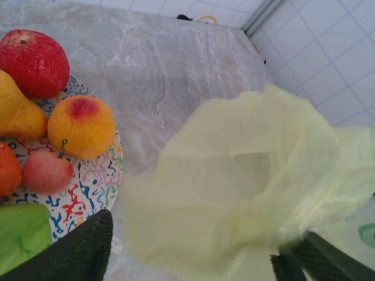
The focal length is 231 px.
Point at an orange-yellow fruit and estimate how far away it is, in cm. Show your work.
Location: (83, 125)
Opposite edges: (69, 154), (96, 98)
Span in the image = √((96 - 69)² + (154 - 98)²) = 62 px
Actual span ≈ 6.3 cm
Depth = focal length × actual span / span in the image = 231 × 6.3 / 62 = 23.5 cm
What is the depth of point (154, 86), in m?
0.37
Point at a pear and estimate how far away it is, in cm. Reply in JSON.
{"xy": [17, 114], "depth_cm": 20.2}
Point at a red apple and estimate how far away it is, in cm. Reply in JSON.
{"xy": [34, 61], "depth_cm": 21.6}
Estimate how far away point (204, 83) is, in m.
0.45
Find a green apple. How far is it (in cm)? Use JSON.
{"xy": [23, 234], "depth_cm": 14.9}
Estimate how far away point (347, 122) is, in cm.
56.8
